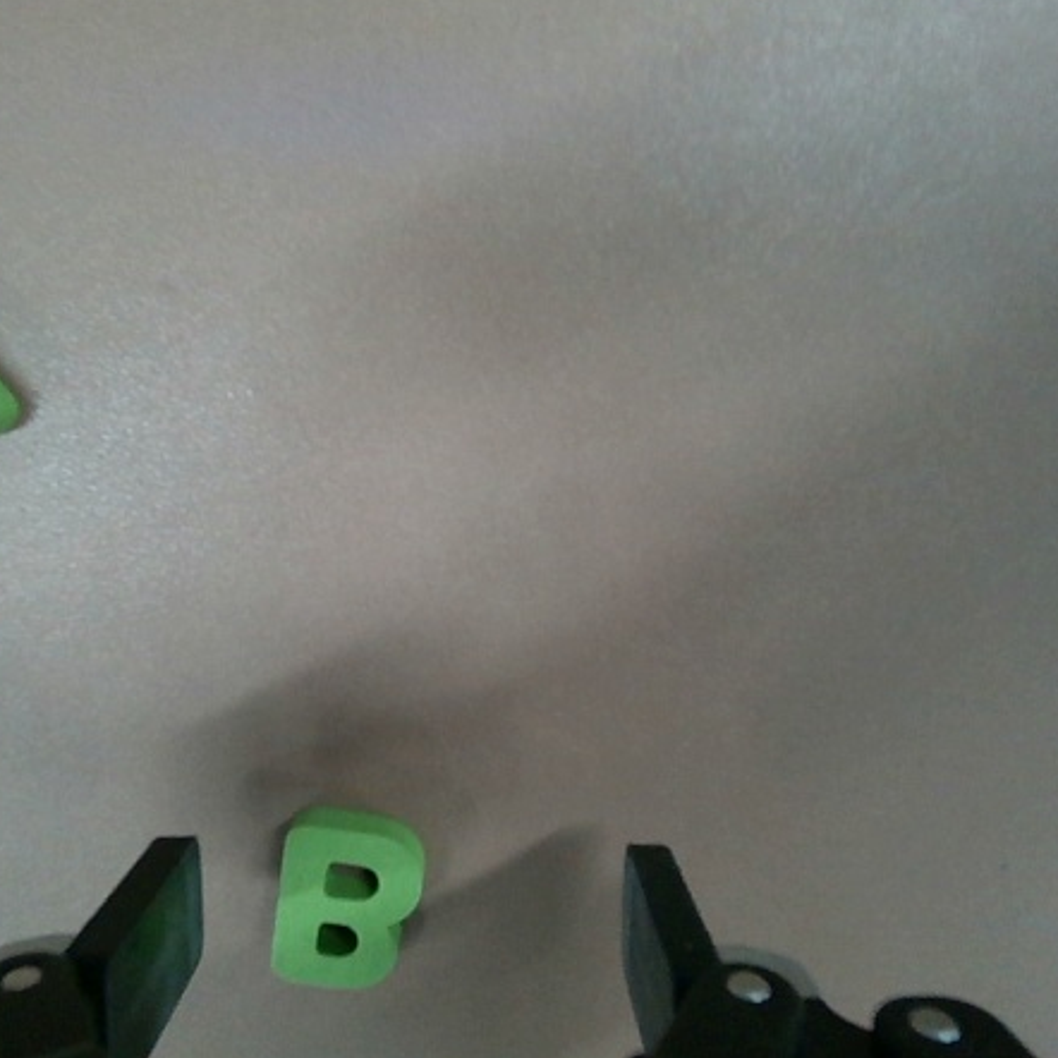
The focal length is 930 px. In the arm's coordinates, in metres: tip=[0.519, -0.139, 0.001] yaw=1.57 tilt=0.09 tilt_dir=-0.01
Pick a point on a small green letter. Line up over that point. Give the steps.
Small green letter: pixel (353, 867)
Going straight down, the gripper lands at: (411, 904)
Gap right in the picture ≈ -0.011 m
Gap up in the picture ≈ 0.004 m
Picture right, in the arm's axes = (cos(yaw), sin(yaw)) = (cos(1.57), sin(1.57)) = (0.001, 1.000)
Picture up, in the arm's axes = (-sin(yaw), cos(yaw)) = (-1.000, 0.001)
Move = gap right × picture right + gap up × picture up = -0.011 × (0.001, 1.000) + 0.004 × (-1.000, 0.001) = (-0.004, -0.011) m
Goal = tip + move = (0.519, -0.139) + (-0.004, -0.011) = (0.515, -0.150) m
Distance to move = √((-0.004)² + (-0.011)²) = 0.012 m
Lined up to begin with (within 0.02 m)? 0.012 < 0.02, so yes
